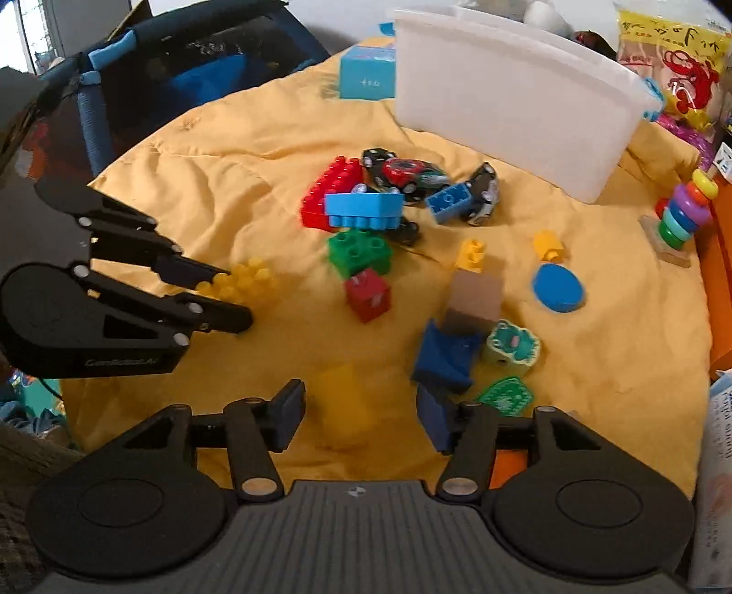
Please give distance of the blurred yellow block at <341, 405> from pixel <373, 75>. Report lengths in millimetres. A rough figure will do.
388 millimetres
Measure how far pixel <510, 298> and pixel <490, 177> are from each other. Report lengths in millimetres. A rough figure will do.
106 millimetres
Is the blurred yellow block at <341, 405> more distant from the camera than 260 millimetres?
no
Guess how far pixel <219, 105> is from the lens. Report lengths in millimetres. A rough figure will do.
354 millimetres
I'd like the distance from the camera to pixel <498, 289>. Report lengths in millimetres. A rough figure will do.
181 millimetres
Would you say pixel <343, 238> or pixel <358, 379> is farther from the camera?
pixel <343, 238>
